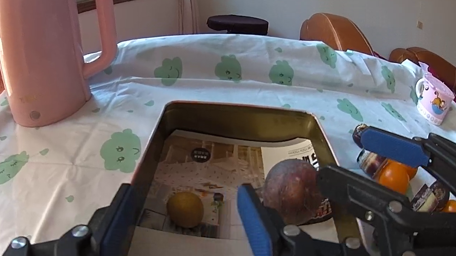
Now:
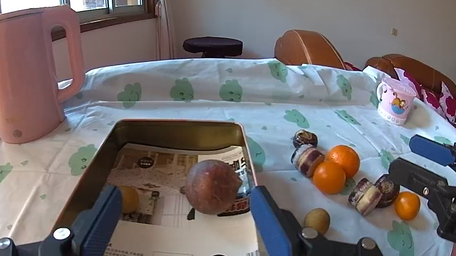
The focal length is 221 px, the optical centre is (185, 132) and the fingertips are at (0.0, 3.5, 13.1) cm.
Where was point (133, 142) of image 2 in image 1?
[182, 129]
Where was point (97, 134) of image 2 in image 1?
[133, 117]
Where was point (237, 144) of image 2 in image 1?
[305, 136]
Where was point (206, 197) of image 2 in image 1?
[296, 207]
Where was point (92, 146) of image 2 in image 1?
[129, 131]
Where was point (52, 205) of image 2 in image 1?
[83, 210]
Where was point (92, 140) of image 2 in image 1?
[128, 124]
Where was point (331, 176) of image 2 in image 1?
[397, 179]
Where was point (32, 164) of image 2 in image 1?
[54, 154]
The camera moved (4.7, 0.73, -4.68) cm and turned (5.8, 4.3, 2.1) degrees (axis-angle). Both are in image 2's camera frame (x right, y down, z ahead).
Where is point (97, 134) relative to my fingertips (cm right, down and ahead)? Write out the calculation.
Same point in image 1: (133, 117)
Lens distortion: too large to triangulate
Depth by eye ~ 31.5 cm
Right of the camera ~ -13.4 cm
Down from the camera ~ 0.3 cm
Offset = (right, down, depth) - fingertips = (-13.4, 0.3, 31.5) - (0.0, 3.5, 13.1) = (-13.4, -3.2, 18.4) cm
Would the fingertips close on that exact spot? no
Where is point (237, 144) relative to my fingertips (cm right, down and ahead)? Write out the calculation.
Same point in image 1: (305, 136)
Lens distortion: too large to triangulate
Depth by eye ~ 25.7 cm
Right of the camera = (x - centre x) * depth / focal length = (237 - 185) * 25.7 / 221 = 6.0 cm
Down from the camera = (y - centre y) * depth / focal length = (144 - 132) * 25.7 / 221 = 1.4 cm
Offset = (right, down, depth) - fingertips = (6.0, 1.4, 25.7) - (0.0, 3.5, 13.1) = (6.0, -2.1, 12.6) cm
Would the fingertips close on that exact spot? no
